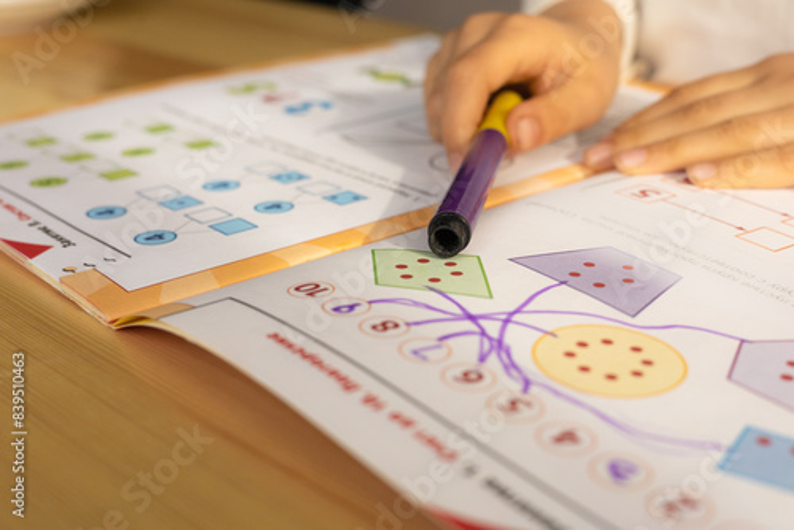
<question>What's the depth of the purple marker @ (472,181) in this frame in centimetres?</question>
<answer>34.7 cm</answer>
